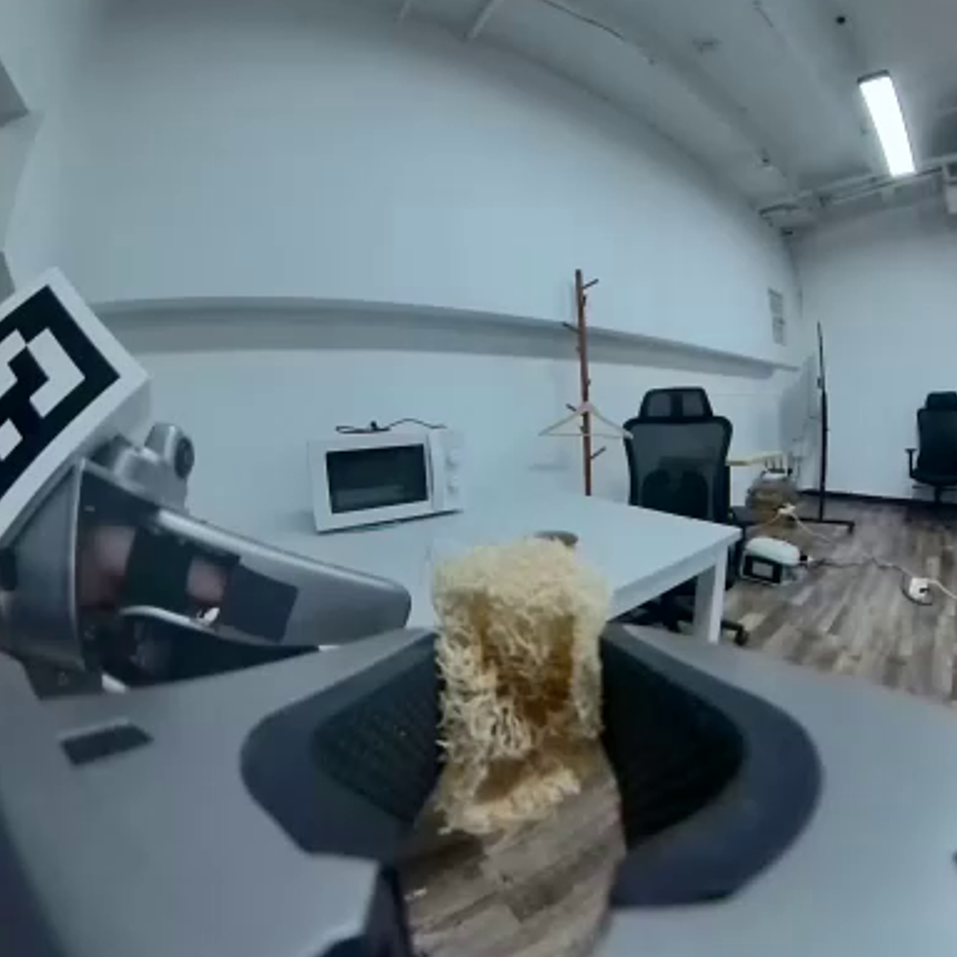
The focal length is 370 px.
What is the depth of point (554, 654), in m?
0.09
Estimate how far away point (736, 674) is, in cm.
6.5
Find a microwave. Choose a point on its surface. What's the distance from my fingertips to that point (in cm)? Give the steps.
Where the fingertips would meet: pixel (500, 619), depth ≈ 10.7 cm
Microwave: pixel (367, 479), depth ≈ 94.2 cm
Forward = object depth − fingertip depth = 94.2 − 10.7 = 83.5 cm
Right of the fingertips ≈ -40.3 cm
Down from the fingertips ≈ 4.4 cm
Distance = √(forward² + right² + down²) = √(83.5² + (-40.3)² + 4.4²) = 92.8 cm
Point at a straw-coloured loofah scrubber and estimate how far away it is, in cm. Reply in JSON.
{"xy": [522, 611], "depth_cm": 9.2}
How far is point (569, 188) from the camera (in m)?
1.75
